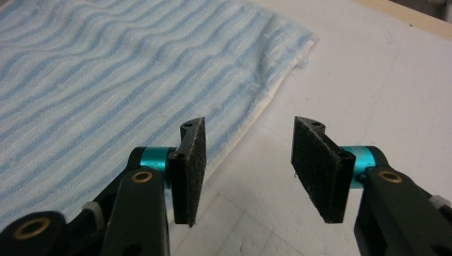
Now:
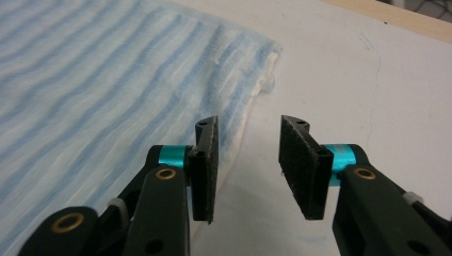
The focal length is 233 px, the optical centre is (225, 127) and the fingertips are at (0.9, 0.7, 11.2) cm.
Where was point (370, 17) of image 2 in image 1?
[398, 20]
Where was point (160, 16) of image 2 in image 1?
[229, 6]
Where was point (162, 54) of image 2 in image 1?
[231, 32]
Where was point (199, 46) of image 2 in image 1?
[257, 29]
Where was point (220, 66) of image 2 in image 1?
[270, 41]
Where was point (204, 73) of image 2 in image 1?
[259, 47]
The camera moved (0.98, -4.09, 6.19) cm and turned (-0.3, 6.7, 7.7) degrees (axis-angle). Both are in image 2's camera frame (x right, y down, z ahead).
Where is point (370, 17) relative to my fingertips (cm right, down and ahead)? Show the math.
Same point in image 1: (398, 20)
Lens distortion: small
Without the rotation = (398, 20) rotated by (0.3, -6.7, -7.7) degrees = (345, 7)
Disparity in x = 345 - 370 = -25 px
Pixels from centre = 345 - 225 = 120 px
Depth = (focal length · move right - pixels from centre · move ahead) / disparity = (233 · 0.98 - 120 · 6.19) / (-25) = (228.34 - 742.8) / (-25) = -514.46 / (-25) = 20.6 cm
Right of the camera ≈ 13.0 cm
Down from the camera ≈ -9.9 cm
From the fingertips = (right, down, depth) - fingertips = (13.0, -9.9, 20.6) - (0.9, 0.7, 11.2) = (12.1, -10.6, 9.4) cm
Would closing now pinch that exact spot? no
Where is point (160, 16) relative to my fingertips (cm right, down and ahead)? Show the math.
Same point in image 1: (229, 6)
Lens distortion: small
Without the rotation = (229, 6) rotated by (0.3, -6.7, -7.7) degrees = (185, 6)
Disparity in x = 185 - 160 = 25 px
Pixels from centre = 185 - 225 = -40 px
Depth = (focal length · move right - pixels from centre · move ahead) / disparity = (233 · 0.98 - (-40) · 6.19) / 25 = (228.34 - (-247.6)) / 25 = 475.94 / 25 = 19.0 cm
Right of the camera ≈ -5.4 cm
Down from the camera ≈ -9.2 cm
From the fingertips = (right, down, depth) - fingertips = (-5.4, -9.2, 19.0) - (0.9, 0.7, 11.2) = (-6.3, -9.9, 7.8) cm
Would closing now pinch that exact spot? no
